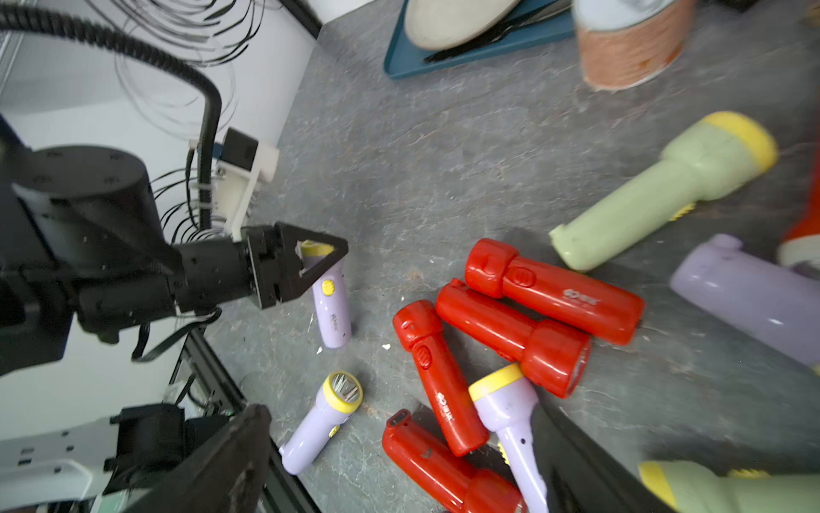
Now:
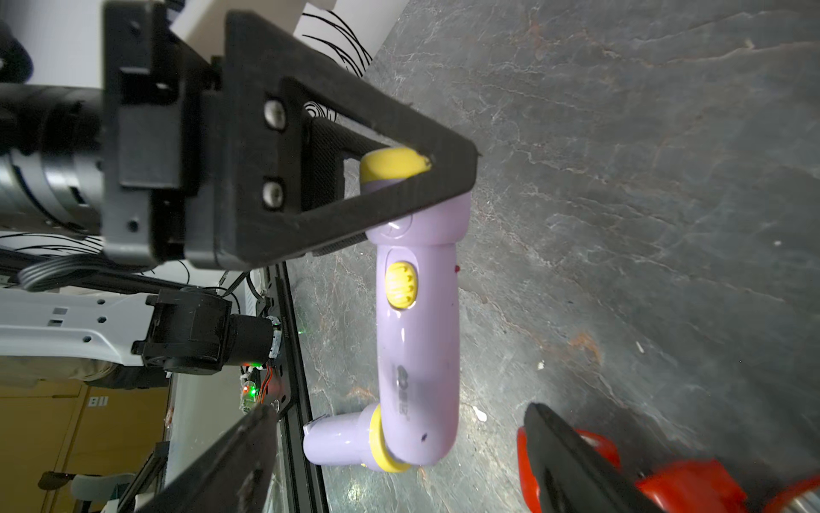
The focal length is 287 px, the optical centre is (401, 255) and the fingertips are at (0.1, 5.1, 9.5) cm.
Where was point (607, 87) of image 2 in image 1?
[385, 164]
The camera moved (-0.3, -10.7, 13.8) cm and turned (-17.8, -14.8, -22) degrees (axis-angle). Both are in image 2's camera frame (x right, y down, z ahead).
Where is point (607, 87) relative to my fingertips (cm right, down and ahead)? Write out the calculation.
Same point in image 1: (385, 164)
Lens distortion: small, but non-square pixels can throw off triangulation
Estimated depth ≈ 20.2 cm
Right of the camera ≈ 14.6 cm
Down from the camera ≈ -11.0 cm
From the fingertips = (right, down, depth) - fingertips = (14.6, -11.0, 20.2) - (0.1, 5.1, 9.5) = (14.5, -16.1, 10.7) cm
Between the fingers? no
